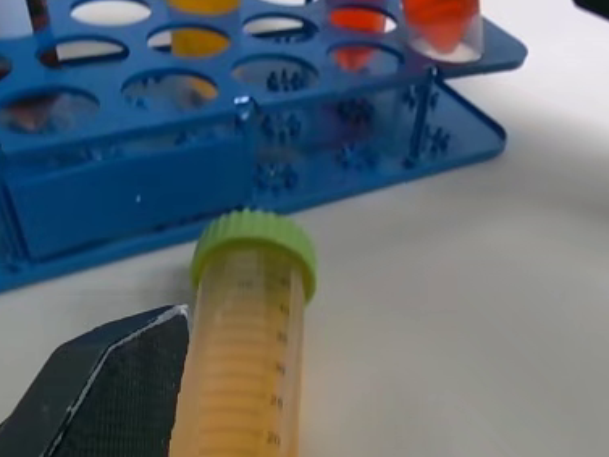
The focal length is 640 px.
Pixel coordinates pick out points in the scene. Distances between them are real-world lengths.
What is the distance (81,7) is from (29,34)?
41 millimetres

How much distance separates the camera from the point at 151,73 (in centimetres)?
21.0

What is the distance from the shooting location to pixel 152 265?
0.206 meters

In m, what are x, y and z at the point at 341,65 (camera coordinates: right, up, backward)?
(0.013, 0.055, -0.221)

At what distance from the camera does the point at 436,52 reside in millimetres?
230

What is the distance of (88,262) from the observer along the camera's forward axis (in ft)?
0.660

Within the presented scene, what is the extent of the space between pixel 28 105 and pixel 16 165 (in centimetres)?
2.7

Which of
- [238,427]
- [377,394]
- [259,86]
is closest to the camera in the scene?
[238,427]

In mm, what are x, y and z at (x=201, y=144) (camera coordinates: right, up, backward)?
(-31, 25, -197)

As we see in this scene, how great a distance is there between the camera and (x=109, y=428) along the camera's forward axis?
0.235 ft

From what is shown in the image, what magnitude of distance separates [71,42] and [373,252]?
0.125 m

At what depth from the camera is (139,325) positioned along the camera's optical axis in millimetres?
85

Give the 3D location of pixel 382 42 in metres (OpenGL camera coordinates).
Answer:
(0.029, 0.068, -0.238)

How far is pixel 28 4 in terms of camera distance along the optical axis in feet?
0.715

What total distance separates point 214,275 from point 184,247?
4.7 cm

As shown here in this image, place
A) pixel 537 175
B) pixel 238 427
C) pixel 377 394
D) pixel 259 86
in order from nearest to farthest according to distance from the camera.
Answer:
pixel 238 427
pixel 377 394
pixel 259 86
pixel 537 175

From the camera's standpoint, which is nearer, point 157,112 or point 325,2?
point 157,112

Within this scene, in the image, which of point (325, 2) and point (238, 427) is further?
point (325, 2)

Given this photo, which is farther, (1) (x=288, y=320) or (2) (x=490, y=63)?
(2) (x=490, y=63)

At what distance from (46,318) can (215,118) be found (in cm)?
7.5

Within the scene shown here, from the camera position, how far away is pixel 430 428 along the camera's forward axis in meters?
0.159

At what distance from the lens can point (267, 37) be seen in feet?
0.830

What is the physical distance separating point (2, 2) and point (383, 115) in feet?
0.470
